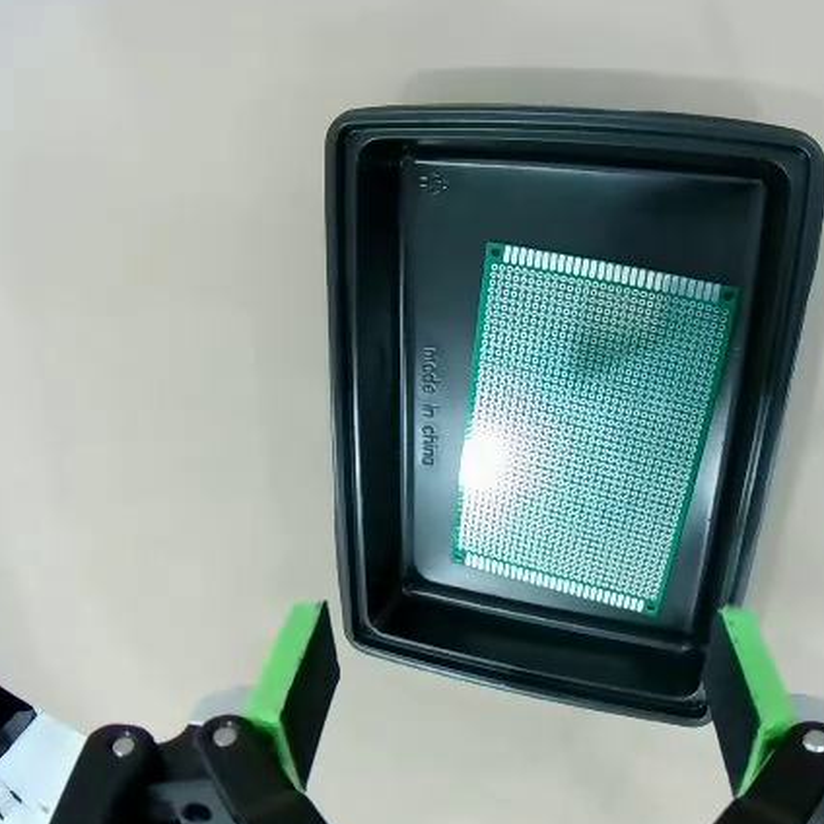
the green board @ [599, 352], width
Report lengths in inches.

Around 3.1 in across.

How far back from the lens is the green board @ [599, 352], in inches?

Roughly 8.7 in.

